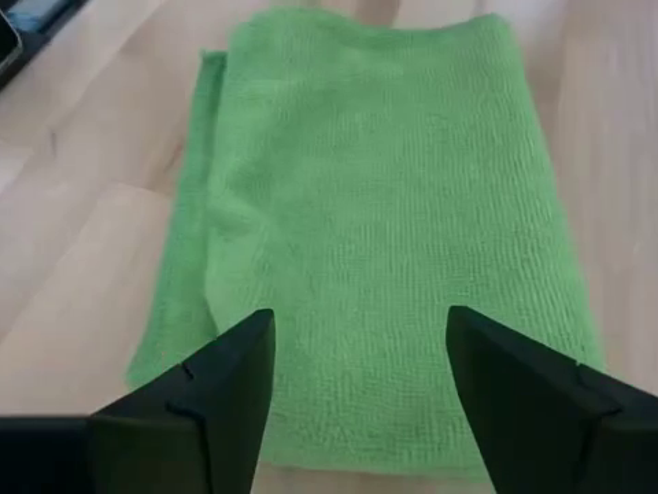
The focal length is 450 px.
As far as I can tell, pixel (443, 258) is 16.9cm from the camera.
The camera is separated from pixel (399, 162) by 19.4cm.
Seen from the camera, pixel (314, 169) lies at a depth of 19.2cm.
The actual distance between pixel (362, 467) and pixel (17, 111) is close to 23.7cm.
Of pixel (612, 334) and pixel (362, 467), the one farther from the camera is pixel (612, 334).
The distance of pixel (399, 162) from pixel (407, 412) is about 10.5cm.
